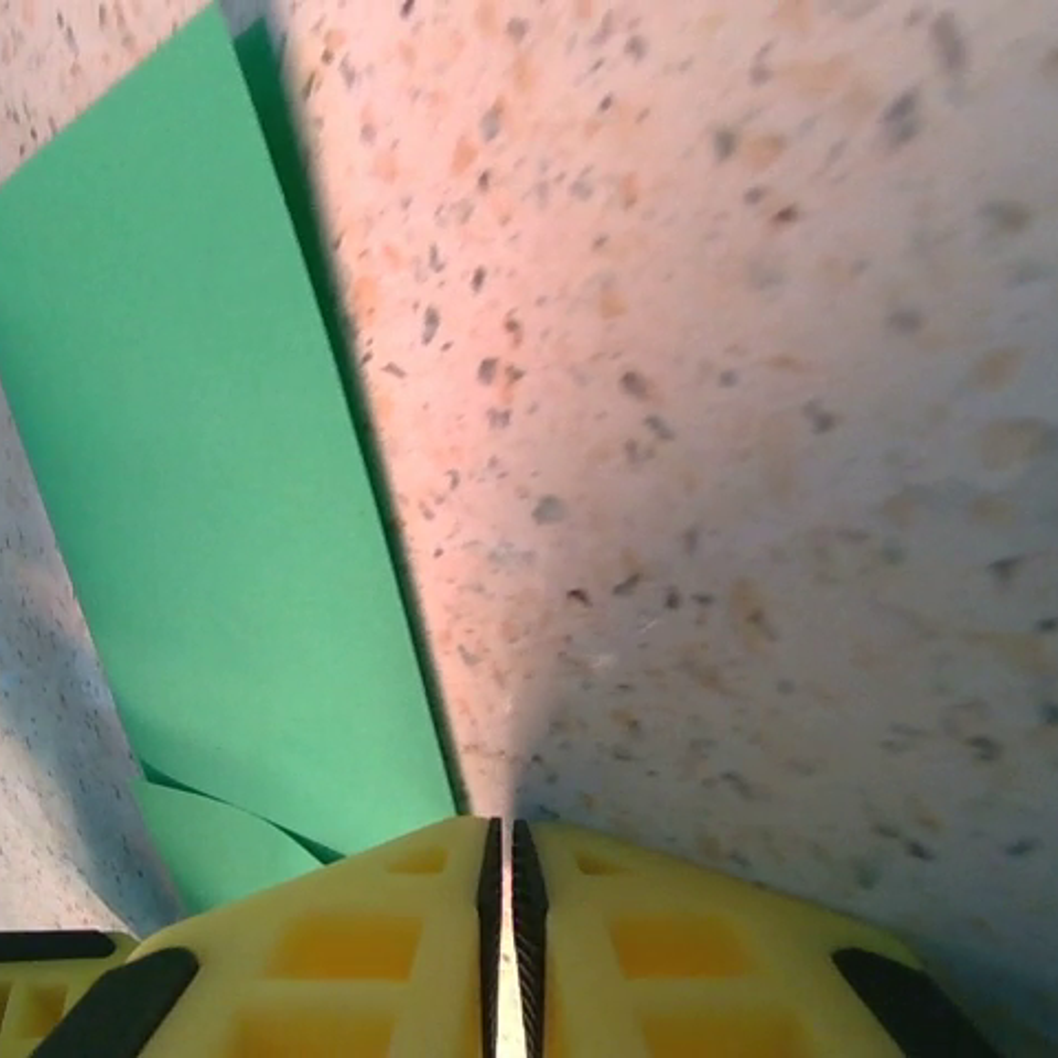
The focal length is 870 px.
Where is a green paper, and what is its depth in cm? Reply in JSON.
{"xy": [139, 287], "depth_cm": 11.3}
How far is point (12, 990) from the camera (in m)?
0.159
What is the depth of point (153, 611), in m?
0.141
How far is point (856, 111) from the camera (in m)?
0.051
